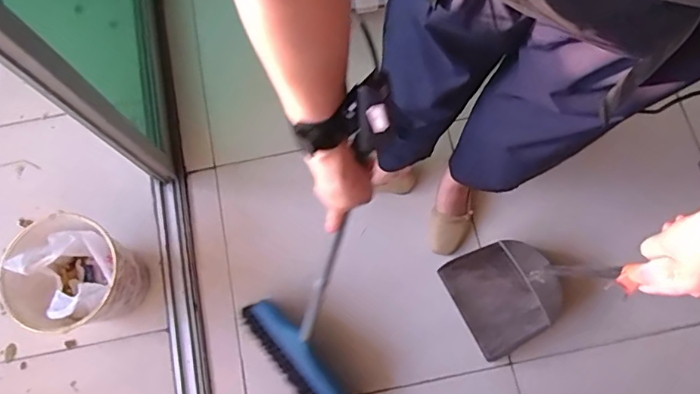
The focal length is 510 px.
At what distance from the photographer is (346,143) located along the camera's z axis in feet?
1.545

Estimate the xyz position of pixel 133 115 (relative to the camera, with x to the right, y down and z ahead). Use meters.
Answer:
(-0.621, -0.234, 1.441)

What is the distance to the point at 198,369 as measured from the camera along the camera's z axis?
1.182 metres

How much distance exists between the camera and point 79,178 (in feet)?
4.629

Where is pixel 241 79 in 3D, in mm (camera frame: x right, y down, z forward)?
(-299, -324, 1393)

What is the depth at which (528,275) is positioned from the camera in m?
1.152

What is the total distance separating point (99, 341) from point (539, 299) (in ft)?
3.398

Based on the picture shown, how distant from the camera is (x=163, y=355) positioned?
120.8cm

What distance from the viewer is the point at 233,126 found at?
4.487 ft

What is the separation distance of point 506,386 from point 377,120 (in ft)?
3.116

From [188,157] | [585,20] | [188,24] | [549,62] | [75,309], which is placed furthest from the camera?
[188,24]

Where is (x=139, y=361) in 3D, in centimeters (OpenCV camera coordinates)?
(-50.4, 39.5, 120.6)

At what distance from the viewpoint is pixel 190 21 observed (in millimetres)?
1504

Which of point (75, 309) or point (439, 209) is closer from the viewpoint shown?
point (75, 309)

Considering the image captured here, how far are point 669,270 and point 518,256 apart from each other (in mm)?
647

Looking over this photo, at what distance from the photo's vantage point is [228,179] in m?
1.334

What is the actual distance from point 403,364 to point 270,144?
659 mm

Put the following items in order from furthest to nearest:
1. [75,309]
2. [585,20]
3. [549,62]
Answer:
[75,309]
[549,62]
[585,20]

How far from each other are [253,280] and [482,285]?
558mm

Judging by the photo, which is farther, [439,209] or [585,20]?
[439,209]

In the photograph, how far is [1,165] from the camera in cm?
136.6

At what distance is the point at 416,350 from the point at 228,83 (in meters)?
0.856

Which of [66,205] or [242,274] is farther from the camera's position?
[66,205]
